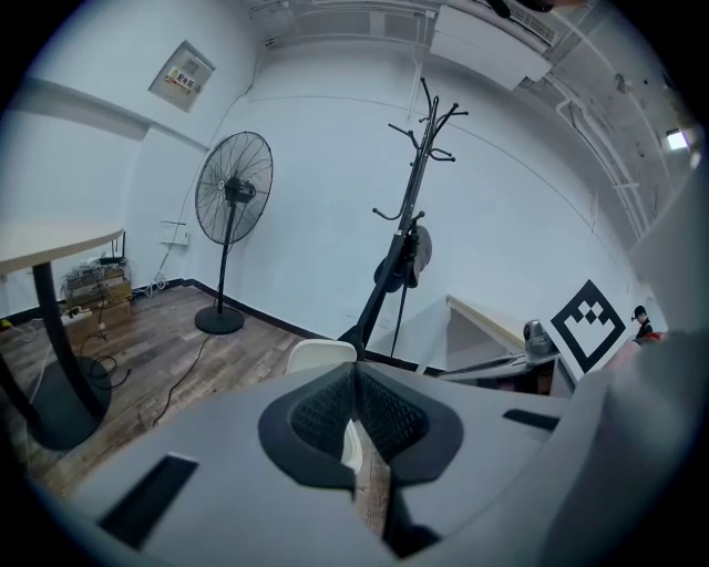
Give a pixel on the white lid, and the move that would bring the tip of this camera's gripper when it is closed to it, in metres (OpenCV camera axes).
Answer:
(318,356), offset (-0.105, 0.157, 0.317)

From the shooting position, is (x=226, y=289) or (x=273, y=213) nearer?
(x=273, y=213)

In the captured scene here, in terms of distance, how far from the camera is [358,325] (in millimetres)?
655

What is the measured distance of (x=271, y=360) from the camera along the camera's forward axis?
3.436 feet

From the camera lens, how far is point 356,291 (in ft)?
4.41

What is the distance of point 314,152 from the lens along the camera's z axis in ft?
3.90

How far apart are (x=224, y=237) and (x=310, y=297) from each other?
0.82 metres

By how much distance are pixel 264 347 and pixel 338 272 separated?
82.3 cm

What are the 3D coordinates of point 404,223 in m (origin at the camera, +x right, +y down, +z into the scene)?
(0.214, -0.235, 0.675)

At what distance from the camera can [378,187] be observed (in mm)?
1200

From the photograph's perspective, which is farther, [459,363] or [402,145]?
[459,363]

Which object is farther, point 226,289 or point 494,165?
point 226,289

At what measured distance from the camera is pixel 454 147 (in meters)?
1.08

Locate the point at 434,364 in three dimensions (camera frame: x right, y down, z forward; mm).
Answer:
(751, 807, 1381)

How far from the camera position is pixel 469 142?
1050 mm

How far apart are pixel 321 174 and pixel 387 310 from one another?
1.23 metres

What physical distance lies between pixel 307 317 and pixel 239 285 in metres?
0.74

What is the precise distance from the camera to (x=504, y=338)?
1.957 ft
